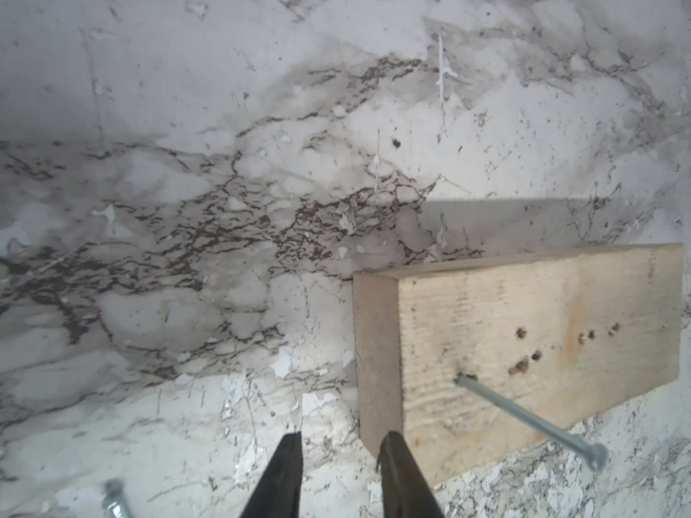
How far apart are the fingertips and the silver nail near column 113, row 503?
4 inches.
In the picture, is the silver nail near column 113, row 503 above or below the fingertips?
Below.
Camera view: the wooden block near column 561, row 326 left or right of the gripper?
Right.
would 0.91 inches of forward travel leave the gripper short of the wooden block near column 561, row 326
Yes.
